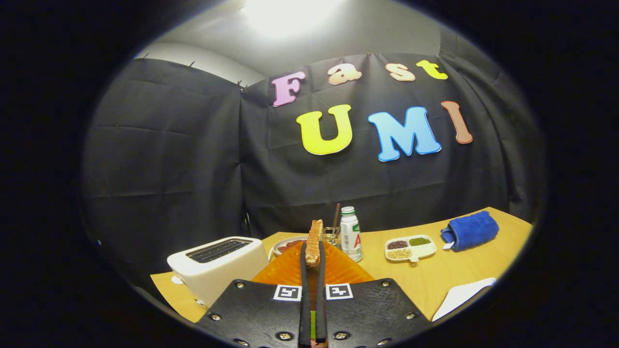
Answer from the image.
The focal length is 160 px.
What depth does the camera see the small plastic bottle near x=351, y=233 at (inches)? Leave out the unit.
15.2
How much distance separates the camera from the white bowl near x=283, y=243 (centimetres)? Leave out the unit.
54.0
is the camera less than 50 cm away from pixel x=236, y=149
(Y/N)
N
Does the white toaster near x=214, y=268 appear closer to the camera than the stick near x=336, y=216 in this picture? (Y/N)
Y
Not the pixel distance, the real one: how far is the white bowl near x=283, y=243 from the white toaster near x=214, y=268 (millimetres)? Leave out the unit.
402
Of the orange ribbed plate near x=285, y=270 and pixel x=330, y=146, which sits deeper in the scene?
pixel x=330, y=146
